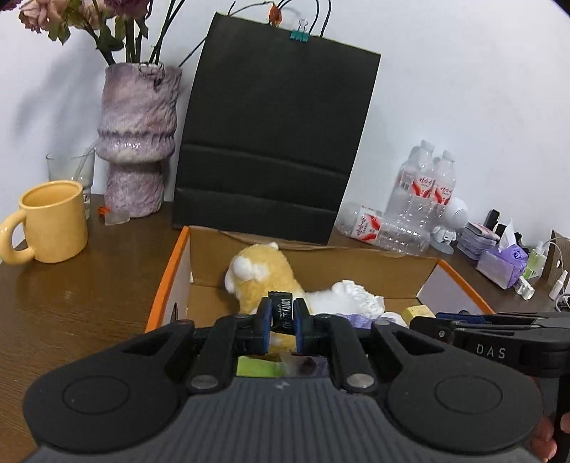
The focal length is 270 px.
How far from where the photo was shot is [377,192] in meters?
0.546

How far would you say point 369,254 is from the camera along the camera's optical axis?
29.4 cm

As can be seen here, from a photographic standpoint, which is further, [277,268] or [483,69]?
[483,69]

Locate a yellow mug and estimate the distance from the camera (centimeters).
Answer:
[54, 220], 21.9 centimeters

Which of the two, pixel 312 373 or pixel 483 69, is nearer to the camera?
pixel 312 373

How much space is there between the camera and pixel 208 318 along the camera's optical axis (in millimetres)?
243

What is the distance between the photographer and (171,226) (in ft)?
1.256

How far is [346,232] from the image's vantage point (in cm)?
48.7

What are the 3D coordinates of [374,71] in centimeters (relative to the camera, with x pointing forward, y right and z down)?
(31.5, 13.2, -24.3)

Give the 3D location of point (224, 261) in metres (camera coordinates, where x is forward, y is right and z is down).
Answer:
(0.272, -0.062, 0.023)

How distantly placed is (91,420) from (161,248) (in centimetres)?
31.9

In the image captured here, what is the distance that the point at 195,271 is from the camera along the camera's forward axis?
27.3cm

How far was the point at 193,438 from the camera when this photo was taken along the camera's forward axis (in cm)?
3.9

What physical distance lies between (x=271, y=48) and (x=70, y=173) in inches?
13.10

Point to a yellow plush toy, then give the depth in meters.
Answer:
(265, 272), 0.214 meters

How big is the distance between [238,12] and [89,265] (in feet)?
1.442

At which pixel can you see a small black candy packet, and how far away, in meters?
[281, 311], 0.130 meters

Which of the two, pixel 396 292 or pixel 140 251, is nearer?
pixel 140 251

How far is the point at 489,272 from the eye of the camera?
1.553ft

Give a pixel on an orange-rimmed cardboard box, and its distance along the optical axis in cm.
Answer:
[167,281], 17.2 cm

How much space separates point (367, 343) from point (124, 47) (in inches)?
17.15

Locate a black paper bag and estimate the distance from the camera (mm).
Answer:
(274, 142), 356 mm
